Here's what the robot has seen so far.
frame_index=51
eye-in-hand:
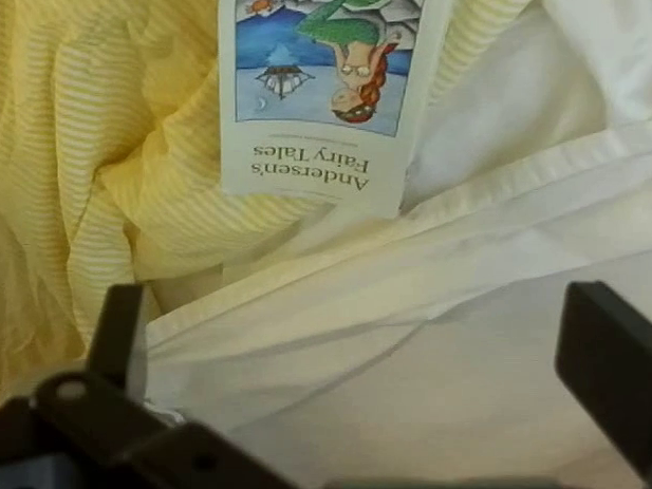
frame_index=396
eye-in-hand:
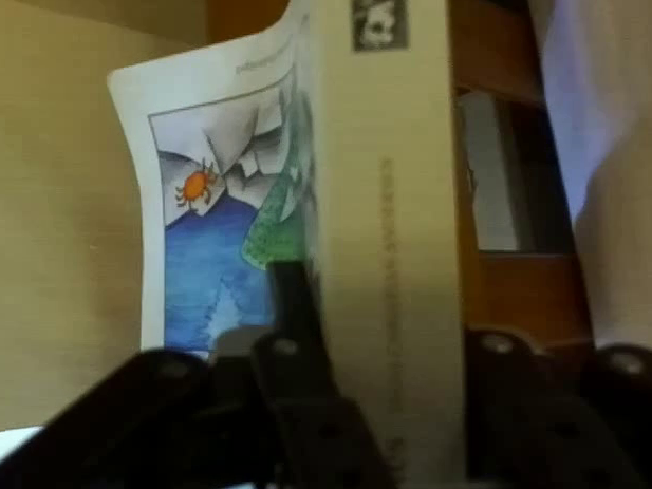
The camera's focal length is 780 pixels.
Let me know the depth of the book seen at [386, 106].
128 millimeters
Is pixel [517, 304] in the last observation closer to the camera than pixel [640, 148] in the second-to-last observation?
yes
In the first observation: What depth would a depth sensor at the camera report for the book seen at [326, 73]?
469 millimeters
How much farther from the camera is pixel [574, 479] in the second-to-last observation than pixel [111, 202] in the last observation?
366 millimeters
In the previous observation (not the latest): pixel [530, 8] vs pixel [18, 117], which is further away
pixel [18, 117]
